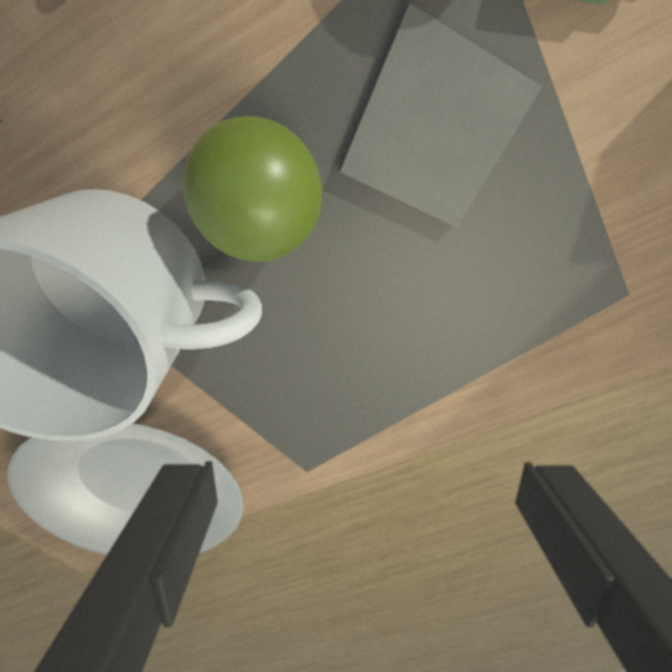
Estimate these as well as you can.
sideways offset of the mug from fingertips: left: 6 inches
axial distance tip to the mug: 5 inches
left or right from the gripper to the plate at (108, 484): left
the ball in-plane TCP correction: left: 1 inch / up: 3 inches
